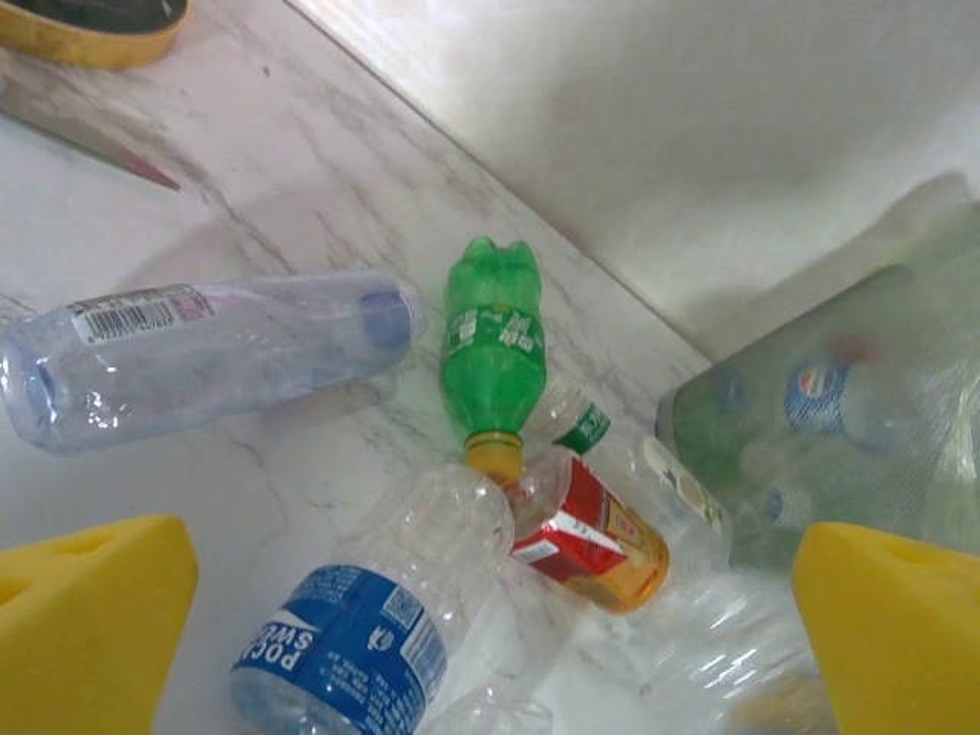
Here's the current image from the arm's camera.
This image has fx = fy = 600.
### In the gripper frame, what is the left/right and up/down move toward the scissors @ (x=32, y=118)?
20.1 centimeters left; 3.9 centimeters up

### Camera-to-scissors @ (x=32, y=118) range?
25.7 centimeters

### The green bottle @ (x=495, y=374): nearer than 30 centimeters to the end effector's fingertips? (yes/no)
Yes

